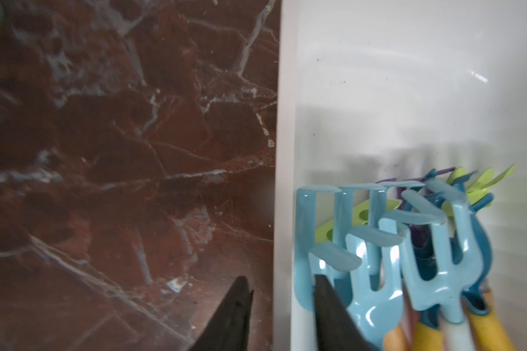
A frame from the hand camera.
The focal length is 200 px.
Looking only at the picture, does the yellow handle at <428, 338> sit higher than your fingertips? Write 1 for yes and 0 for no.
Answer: 0
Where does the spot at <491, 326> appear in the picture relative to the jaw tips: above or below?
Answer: Below
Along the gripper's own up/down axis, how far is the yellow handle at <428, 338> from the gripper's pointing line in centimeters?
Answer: Down by 8.4 cm
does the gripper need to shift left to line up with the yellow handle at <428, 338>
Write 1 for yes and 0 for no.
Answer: 0
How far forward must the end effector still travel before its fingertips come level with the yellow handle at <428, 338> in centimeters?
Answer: 1.8 cm
